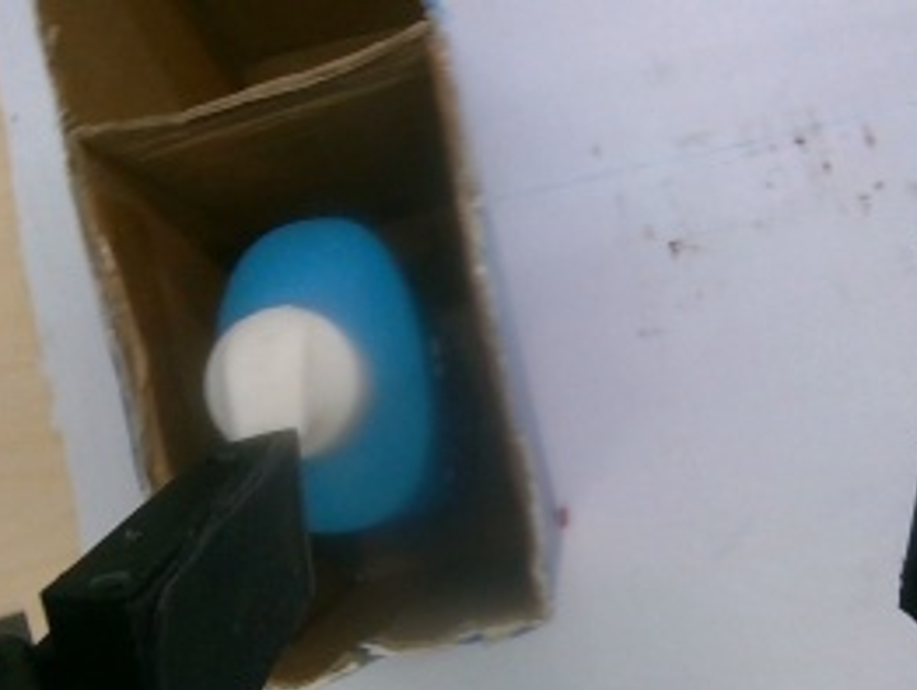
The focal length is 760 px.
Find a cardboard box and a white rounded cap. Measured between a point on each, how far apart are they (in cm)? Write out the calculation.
Cardboard box: at (264, 113), depth: about 20.5 cm
White rounded cap: at (285, 376), depth: about 15.4 cm
Gap across the image: about 7.8 cm
Depth gap = 20.5 - 15.4 = 5.1 cm
Total distance = sqrt(gap across the image^2 + depth gap^2) = sqrt(7.8^2 + 5.1^2) = 9.3 cm
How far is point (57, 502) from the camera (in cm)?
38.0
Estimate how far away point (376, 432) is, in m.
0.18
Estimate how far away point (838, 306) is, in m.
0.35
